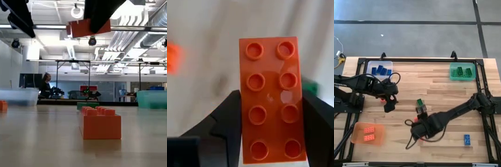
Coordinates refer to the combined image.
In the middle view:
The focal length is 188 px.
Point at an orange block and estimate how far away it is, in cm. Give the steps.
Location: (268, 95)
Edge pixels: (241, 101), (302, 99)
Size in the image = √((302 - 241)² + (101 - 99)²) = 61 px
Physical size ≈ 3.0 cm
Depth = focal length × physical size / size in the image = 188 × 3.0 / 61 = 9.2 cm
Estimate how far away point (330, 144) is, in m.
0.06
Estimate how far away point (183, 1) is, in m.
0.21
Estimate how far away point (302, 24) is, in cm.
28.1
